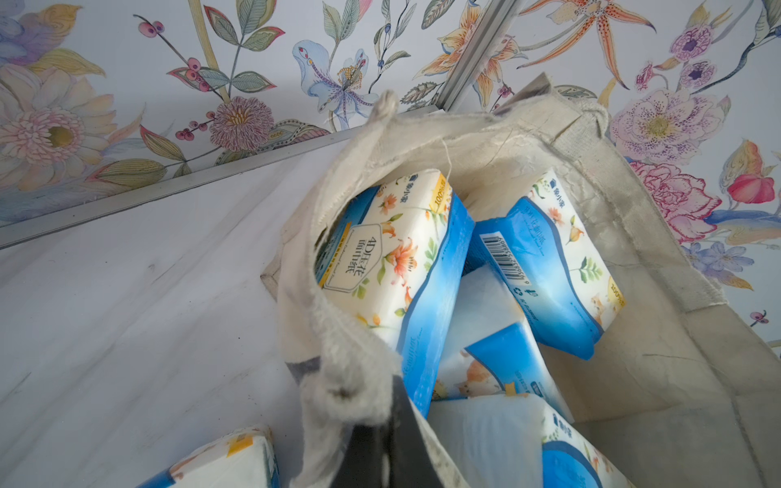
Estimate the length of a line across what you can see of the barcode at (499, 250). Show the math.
True size ≈ 4.3 cm
Edges: (489, 233), (518, 281)
Size in the image = sqrt((518 - 489)^2 + (281 - 233)^2) = 56 px
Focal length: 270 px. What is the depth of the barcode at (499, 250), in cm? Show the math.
Depth = focal length * true size / size in the image = 270 * 4.3 / 56 = 20.7 cm
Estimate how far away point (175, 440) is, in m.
0.254
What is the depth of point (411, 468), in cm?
6.0
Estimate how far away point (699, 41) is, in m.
0.366
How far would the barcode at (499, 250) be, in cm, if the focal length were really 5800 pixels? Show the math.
Depth = focal length * true size / size in the image = 5800 * 4.3 / 56 = 445.4 cm
